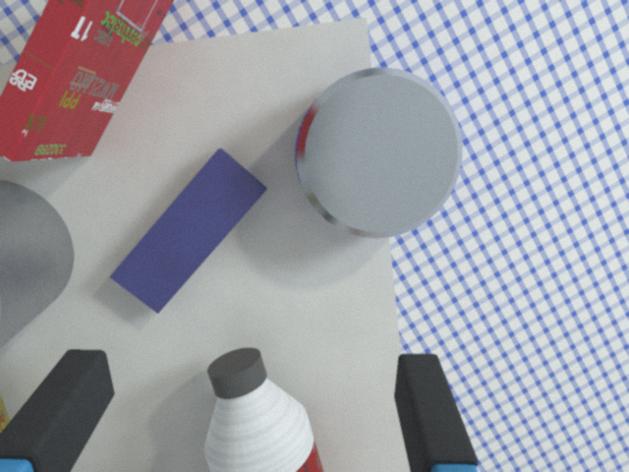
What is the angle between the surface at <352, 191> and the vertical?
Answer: around 90°
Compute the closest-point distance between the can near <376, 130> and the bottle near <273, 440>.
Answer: around 8.1 centimeters
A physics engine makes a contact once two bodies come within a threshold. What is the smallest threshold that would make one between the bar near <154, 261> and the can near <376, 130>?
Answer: around 1.9 centimeters
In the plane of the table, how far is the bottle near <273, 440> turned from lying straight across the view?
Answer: around 76°
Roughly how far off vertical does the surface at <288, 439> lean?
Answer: around 38°
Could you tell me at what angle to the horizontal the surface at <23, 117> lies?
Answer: around 1°
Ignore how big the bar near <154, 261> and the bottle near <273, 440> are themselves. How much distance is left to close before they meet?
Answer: around 4.1 centimeters
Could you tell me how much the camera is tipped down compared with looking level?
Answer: around 77°
